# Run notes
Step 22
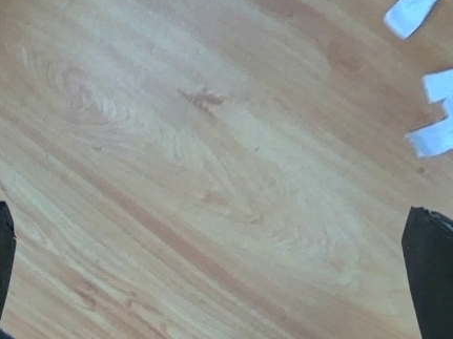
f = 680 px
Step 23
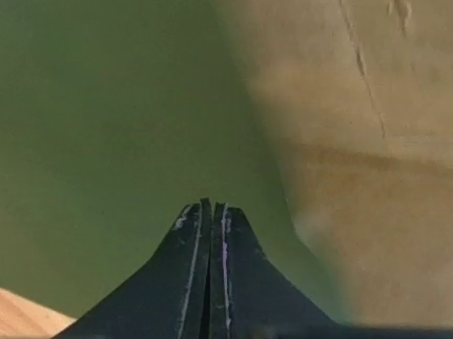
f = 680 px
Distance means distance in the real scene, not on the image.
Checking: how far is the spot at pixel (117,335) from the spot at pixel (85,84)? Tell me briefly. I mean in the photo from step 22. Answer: Somewhere around 15.3 centimeters.
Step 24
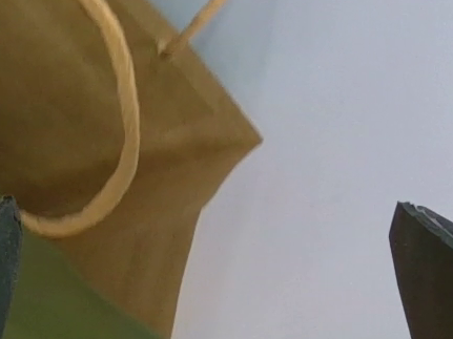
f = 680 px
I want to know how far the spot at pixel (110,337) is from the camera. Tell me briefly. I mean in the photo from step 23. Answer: That's 7.9 centimeters.
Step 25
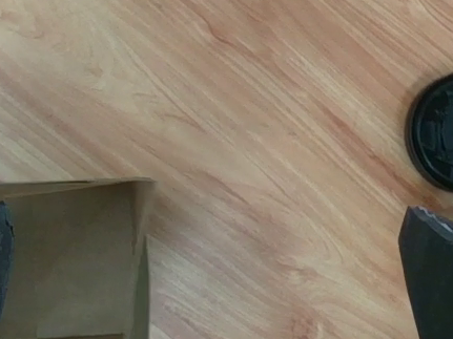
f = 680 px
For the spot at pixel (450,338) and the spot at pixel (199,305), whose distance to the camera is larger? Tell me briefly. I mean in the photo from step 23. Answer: I think the spot at pixel (199,305).
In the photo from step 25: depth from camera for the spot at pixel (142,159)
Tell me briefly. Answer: Roughly 48.7 centimeters.
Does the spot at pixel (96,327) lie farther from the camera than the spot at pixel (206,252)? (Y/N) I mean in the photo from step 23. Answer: N.
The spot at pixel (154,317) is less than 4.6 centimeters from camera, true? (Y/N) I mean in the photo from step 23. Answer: N.
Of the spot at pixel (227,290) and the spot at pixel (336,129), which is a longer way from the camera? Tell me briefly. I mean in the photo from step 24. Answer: It would be the spot at pixel (227,290).
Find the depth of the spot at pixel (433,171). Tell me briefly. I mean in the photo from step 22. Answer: Roughly 33.5 centimeters from the viewpoint.
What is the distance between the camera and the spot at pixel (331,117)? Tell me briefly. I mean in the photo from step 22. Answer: 33.9 centimeters, roughly.
